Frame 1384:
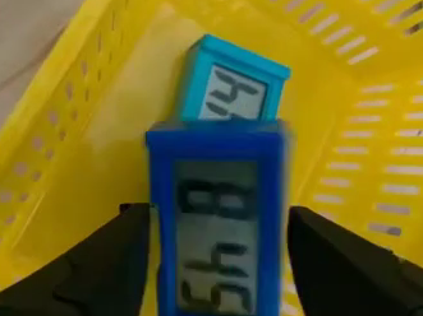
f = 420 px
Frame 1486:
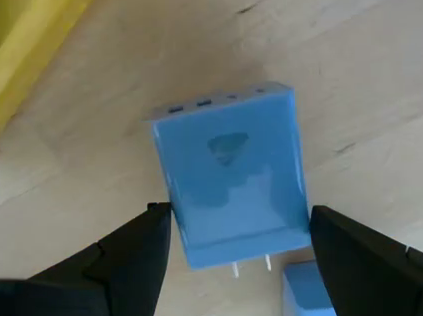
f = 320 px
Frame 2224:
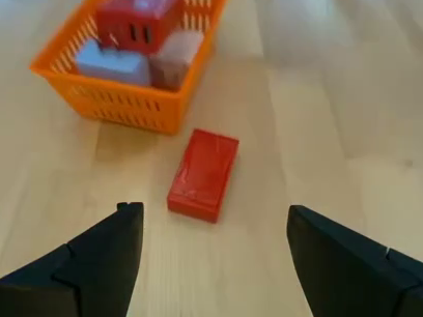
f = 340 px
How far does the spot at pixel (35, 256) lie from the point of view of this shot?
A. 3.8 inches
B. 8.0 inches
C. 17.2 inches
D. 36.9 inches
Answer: B
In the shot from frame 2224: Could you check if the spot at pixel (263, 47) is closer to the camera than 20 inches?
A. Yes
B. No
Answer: A
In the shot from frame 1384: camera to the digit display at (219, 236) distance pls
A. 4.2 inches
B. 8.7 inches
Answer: A
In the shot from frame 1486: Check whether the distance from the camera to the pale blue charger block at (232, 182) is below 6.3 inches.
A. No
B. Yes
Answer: B
